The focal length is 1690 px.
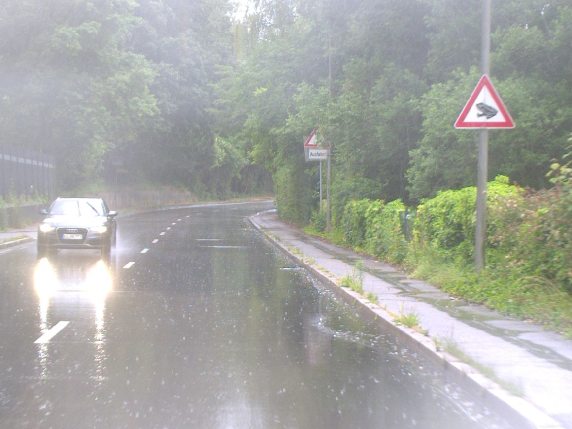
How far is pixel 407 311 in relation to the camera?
21.3 metres

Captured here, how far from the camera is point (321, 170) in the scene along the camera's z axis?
64.2 metres

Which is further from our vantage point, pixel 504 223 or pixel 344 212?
pixel 344 212

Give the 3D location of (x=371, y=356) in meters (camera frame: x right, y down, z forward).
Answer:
(2.55, 4.20, 50.50)

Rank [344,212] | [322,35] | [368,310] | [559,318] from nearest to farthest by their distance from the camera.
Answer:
[559,318] → [368,310] → [344,212] → [322,35]

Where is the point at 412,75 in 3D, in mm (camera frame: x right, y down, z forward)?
(3278, -3599, 44033)

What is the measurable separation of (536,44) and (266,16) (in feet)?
113

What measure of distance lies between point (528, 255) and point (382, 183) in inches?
1003

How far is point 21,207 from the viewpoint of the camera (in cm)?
6000

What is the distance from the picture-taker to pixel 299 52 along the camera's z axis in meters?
64.8

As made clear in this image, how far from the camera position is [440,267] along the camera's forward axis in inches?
1132

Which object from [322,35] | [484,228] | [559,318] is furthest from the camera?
[322,35]

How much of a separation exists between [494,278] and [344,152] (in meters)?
30.3

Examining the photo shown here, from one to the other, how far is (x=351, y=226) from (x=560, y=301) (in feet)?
106

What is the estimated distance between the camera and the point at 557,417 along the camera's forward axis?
1120cm

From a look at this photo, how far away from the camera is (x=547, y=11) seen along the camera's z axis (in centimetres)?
3902

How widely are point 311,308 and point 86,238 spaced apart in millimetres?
21632

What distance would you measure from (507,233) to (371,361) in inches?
1032

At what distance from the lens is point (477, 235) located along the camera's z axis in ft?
90.4

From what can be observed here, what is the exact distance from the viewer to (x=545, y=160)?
121ft

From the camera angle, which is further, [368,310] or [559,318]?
[368,310]

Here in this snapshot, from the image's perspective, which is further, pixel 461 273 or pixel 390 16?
pixel 390 16

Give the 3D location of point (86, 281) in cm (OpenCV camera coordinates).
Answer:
(-512, 171, 4329)
